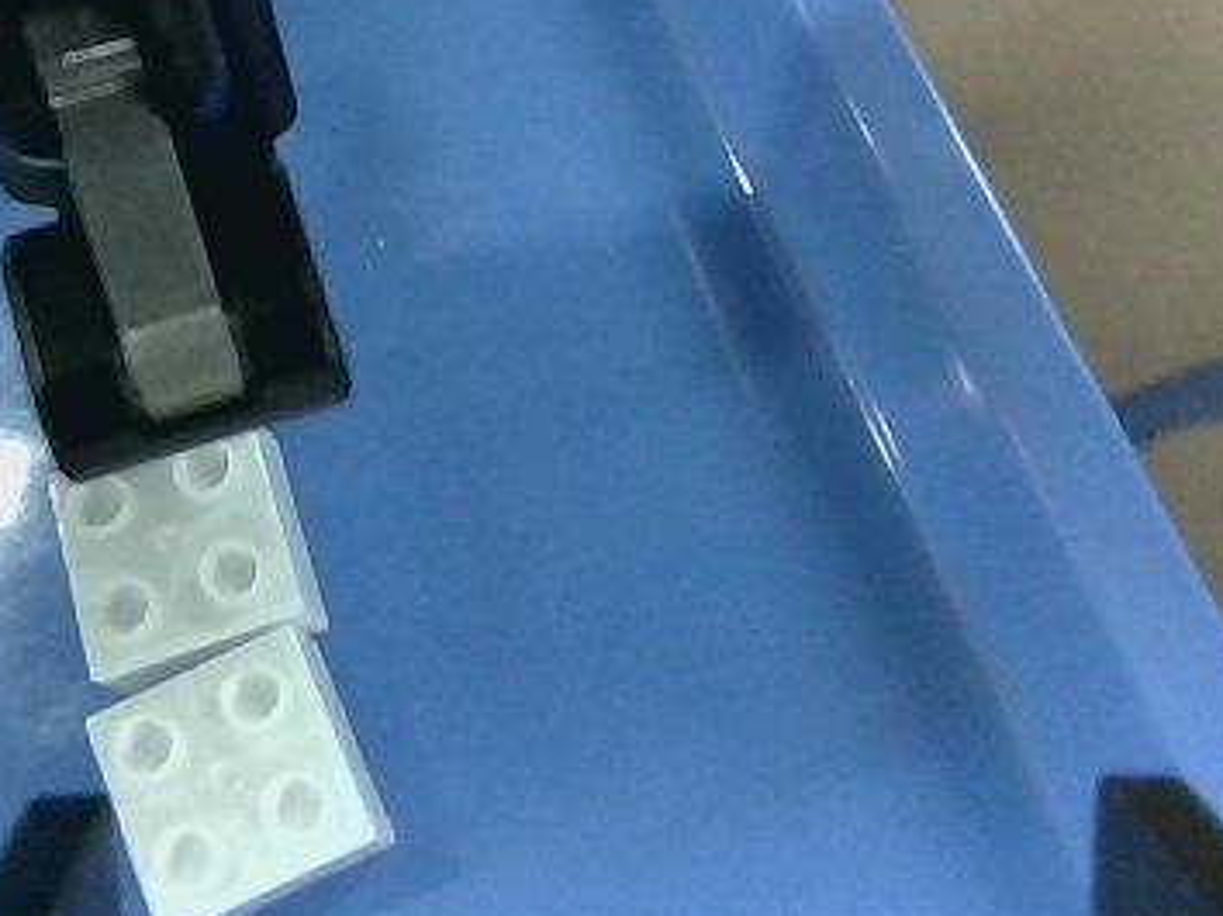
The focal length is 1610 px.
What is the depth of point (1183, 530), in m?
0.242
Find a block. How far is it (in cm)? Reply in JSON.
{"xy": [236, 776], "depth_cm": 22.1}
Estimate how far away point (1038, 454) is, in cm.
21.6
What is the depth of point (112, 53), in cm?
13.7
